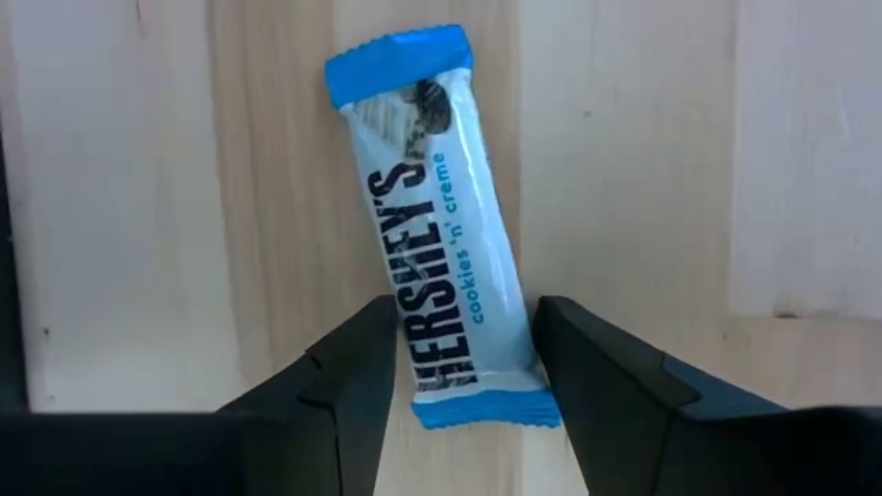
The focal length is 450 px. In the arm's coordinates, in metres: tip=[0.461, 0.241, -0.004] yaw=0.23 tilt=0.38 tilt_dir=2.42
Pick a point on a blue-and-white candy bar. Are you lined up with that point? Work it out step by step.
Blue-and-white candy bar: pixel (434, 207)
Spot straight below the gripper: (481, 320)
Offset right in the image ≈ -0.009 m
Offset up in the image ≈ 0.028 m
Image right, in the arm's axes = (cos(yaw), sin(yaw)) = (cos(0.23), sin(0.23)) = (0.974, 0.228)
Image up, in the arm's axes = (-sin(yaw), cos(yaw)) = (-0.228, 0.974)
Move = offset right × image right + offset up × image up = -0.009 × (0.974, 0.228) + 0.028 × (-0.228, 0.974) = (-0.015, 0.025) m
New position = tip + move = (0.461, 0.241) + (-0.015, 0.025) = (0.446, 0.266) m
Length of the move = √((-0.015)² + 0.025²) = 0.029 m
Lined up (within 0.02 m)? 0.029 ≥ 0.02, so no
